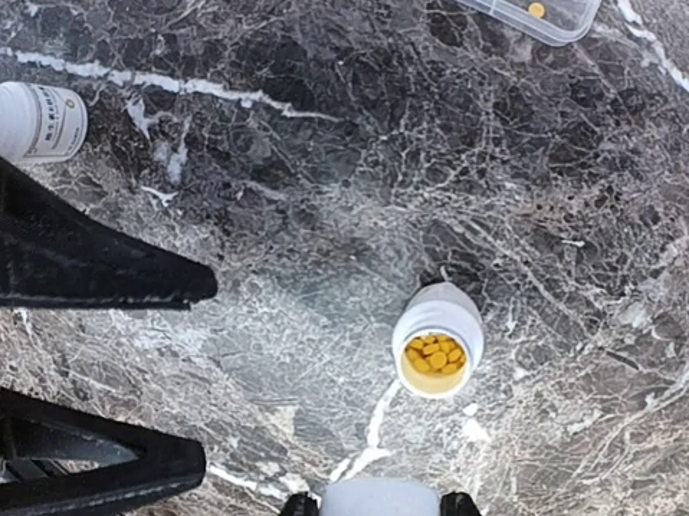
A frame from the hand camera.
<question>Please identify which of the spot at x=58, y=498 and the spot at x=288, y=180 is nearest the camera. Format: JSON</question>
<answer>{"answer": "spot at x=58, y=498"}</answer>
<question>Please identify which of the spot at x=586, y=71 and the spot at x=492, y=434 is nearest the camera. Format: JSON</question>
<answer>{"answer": "spot at x=586, y=71"}</answer>
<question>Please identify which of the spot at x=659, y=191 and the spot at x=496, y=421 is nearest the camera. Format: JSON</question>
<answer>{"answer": "spot at x=659, y=191"}</answer>
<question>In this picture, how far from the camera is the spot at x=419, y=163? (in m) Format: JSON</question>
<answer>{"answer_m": 0.175}</answer>
